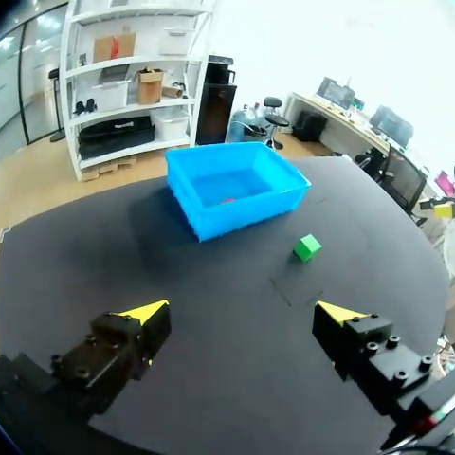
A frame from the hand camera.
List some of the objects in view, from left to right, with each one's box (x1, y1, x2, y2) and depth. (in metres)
white metal shelf: [69, 98, 194, 126], 1.247 m
white metal shelf: [79, 136, 191, 170], 1.543 m
white plastic bin: [79, 81, 131, 112], 0.930 m
black bag: [79, 116, 155, 159], 1.246 m
cardboard box: [81, 166, 100, 182], 1.286 m
cardboard box: [136, 68, 163, 104], 1.014 m
white plastic bin: [151, 109, 190, 141], 1.498 m
blue plastic bin: [166, 142, 311, 242], 0.388 m
black stool: [264, 97, 290, 150], 2.028 m
wooden desk: [284, 92, 390, 155], 1.845 m
green cube: [294, 234, 322, 262], 0.308 m
computer monitor: [317, 78, 355, 110], 2.061 m
computer monitor: [370, 106, 413, 147], 1.782 m
computer monitor: [380, 147, 427, 213], 1.295 m

